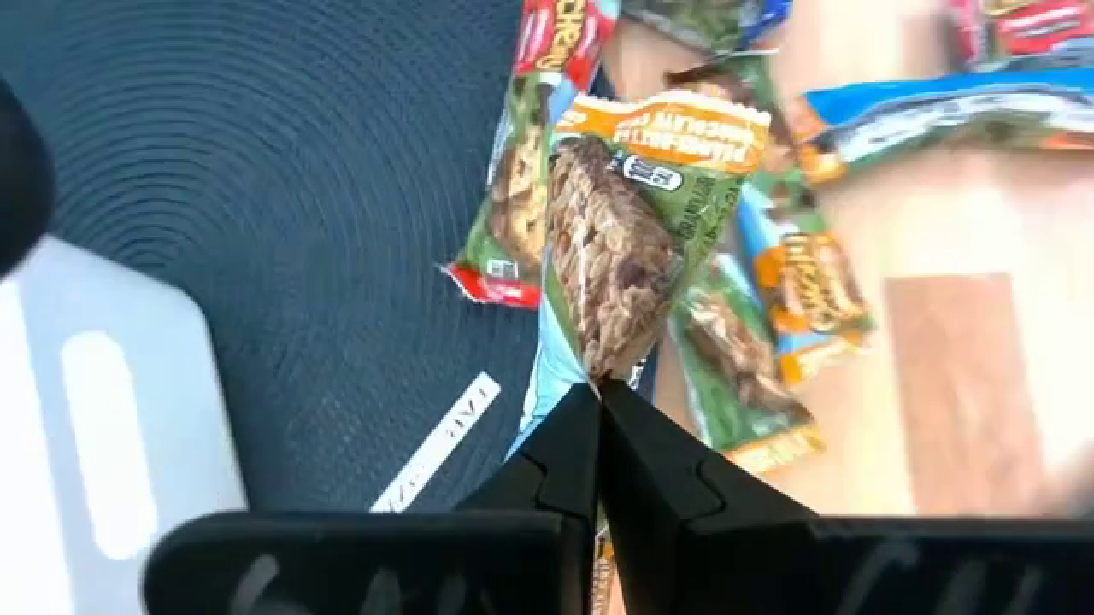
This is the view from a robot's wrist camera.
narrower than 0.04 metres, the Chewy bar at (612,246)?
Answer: yes
